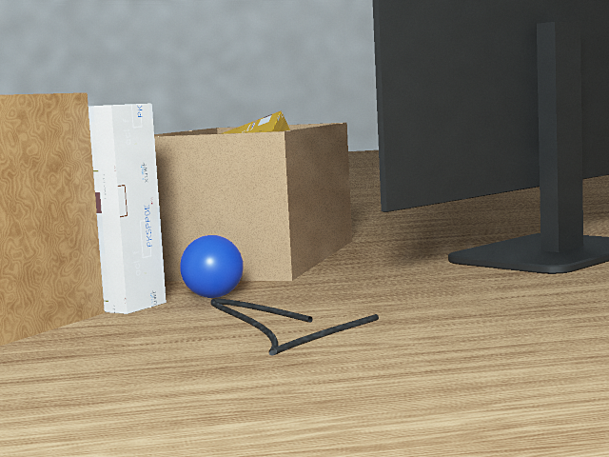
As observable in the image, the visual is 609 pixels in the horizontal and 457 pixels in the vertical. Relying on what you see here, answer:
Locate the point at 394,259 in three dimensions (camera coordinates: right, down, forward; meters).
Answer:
(0.113, 0.039, 1.230)

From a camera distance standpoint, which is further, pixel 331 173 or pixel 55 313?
pixel 331 173

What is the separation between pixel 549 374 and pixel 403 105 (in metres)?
0.383

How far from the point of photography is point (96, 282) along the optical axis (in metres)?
0.986

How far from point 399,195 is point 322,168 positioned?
0.267 meters

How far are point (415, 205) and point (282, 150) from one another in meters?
0.176

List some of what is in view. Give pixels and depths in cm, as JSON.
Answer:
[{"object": "ball", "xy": [211, 266], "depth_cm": 101.1}, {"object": "monitor", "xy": [520, 112], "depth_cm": 113.2}]

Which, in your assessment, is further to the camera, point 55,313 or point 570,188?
point 570,188

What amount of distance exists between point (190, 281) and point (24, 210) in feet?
0.643

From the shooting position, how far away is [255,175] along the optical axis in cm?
111.5

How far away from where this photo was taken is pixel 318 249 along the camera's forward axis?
48.39 inches

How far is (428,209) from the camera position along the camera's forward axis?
1740 millimetres

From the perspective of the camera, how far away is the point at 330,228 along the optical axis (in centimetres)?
128.9

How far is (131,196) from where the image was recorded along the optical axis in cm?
98.4

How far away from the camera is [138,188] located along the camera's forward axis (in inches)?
39.02

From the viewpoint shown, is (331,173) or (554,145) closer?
(554,145)

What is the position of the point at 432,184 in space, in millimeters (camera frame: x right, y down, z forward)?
(135, -47, 1033)

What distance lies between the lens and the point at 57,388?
0.733 m
